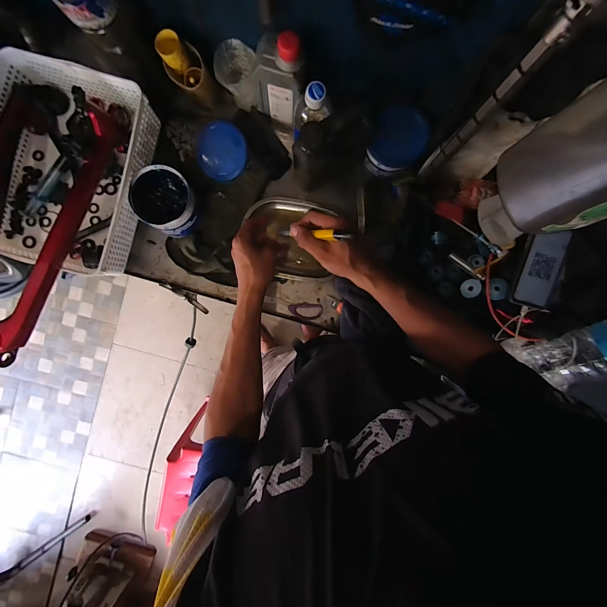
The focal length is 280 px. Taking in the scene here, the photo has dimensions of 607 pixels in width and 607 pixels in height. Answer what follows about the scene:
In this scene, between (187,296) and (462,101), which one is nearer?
(462,101)

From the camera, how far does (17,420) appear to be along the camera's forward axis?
1453mm

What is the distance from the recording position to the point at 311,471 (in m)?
0.246

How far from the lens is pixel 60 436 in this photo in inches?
57.41

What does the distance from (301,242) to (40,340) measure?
1759 mm

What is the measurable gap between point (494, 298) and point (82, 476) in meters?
2.015

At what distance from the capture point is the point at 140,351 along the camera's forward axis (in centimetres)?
142.8

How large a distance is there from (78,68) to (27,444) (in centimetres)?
185.3

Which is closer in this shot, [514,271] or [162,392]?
[514,271]

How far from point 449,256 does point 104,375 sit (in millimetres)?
1657

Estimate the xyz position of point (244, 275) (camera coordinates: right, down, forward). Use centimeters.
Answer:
(-9.4, -4.5, 44.7)

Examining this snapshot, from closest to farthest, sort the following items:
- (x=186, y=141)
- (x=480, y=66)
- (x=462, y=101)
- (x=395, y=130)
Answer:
(x=480, y=66) < (x=462, y=101) < (x=395, y=130) < (x=186, y=141)

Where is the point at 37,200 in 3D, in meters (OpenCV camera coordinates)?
(-0.486, -0.188, 0.512)

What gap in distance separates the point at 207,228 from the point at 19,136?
1.166 ft

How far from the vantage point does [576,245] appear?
1.585 feet

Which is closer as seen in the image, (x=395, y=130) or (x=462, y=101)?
(x=462, y=101)

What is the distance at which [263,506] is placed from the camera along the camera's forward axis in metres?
0.239

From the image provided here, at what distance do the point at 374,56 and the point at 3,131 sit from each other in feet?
2.034

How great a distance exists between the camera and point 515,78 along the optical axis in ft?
1.012

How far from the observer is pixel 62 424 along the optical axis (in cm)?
145.6

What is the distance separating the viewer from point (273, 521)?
0.221 m

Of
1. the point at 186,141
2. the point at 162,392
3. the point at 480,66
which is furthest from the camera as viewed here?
the point at 162,392

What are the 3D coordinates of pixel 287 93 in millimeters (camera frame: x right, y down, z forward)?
(-26, -345, 460)
